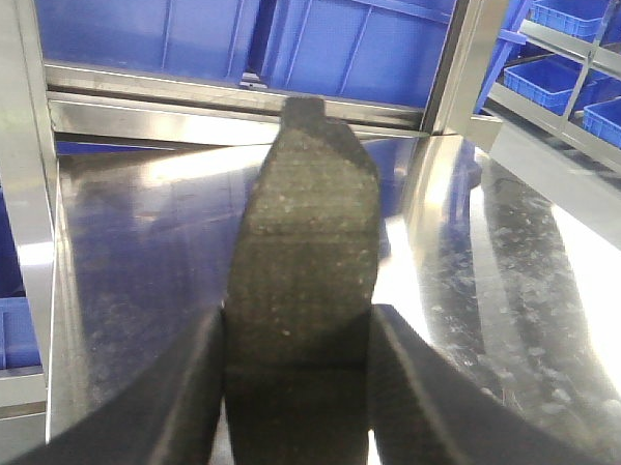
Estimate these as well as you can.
[INFO] the spot at pixel (111, 176) compared to the spot at pixel (323, 94), nearer: spot at pixel (111, 176)
[INFO] depth of the spot at pixel (529, 240) (inches): 23.8
[INFO] the spot at pixel (139, 64) camera range (inches): 28.4
[INFO] the spot at pixel (597, 347) depth estimate (inches): 18.6
[INFO] d(the spot at pixel (111, 176), the spot at pixel (139, 64)) (inches): 8.5
[INFO] 3D distance between the spot at pixel (494, 224) and the spot at pixel (323, 94) (inches): 13.8
[INFO] the spot at pixel (494, 224) depth (inches): 24.7
[INFO] measured depth of the spot at pixel (470, 228) (inches): 24.0
